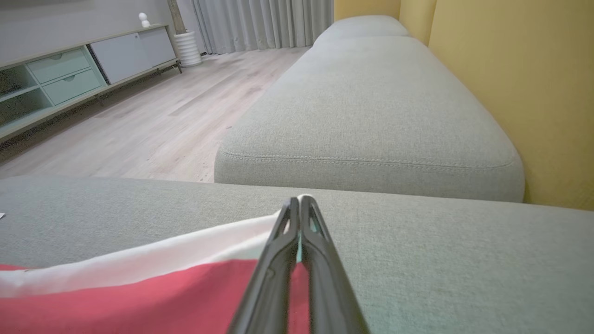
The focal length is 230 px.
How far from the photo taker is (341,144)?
0.388m

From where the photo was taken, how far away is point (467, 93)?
502 mm

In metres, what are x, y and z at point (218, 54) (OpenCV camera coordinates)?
(-1.158, -1.945, 3.352)

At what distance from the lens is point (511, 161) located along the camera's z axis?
13.39 inches

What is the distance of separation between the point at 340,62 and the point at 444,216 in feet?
2.117

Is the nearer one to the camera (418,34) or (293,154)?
(293,154)

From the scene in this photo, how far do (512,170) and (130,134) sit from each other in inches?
69.58

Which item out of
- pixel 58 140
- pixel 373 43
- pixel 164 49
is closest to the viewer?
pixel 373 43

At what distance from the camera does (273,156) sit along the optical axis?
410 mm

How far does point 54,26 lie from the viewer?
1.673 m

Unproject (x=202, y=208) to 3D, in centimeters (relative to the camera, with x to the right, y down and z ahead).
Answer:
(-10.6, 2.6, 25.6)

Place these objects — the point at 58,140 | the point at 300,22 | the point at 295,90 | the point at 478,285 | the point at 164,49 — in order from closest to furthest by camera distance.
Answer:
the point at 478,285 < the point at 295,90 < the point at 58,140 < the point at 164,49 < the point at 300,22

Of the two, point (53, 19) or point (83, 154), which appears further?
point (53, 19)

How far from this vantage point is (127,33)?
1.925 meters

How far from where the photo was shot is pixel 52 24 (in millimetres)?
1658

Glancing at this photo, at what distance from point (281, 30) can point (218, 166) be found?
3285 mm

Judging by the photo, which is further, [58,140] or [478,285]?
[58,140]

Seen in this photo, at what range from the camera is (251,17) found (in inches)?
118.46

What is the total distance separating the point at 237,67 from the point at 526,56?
2.609 meters

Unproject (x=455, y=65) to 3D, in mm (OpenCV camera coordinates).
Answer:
(504, -384, 708)

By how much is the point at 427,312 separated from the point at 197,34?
13.197 ft

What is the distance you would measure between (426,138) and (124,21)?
311.7 centimetres

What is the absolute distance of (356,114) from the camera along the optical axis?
0.433 meters
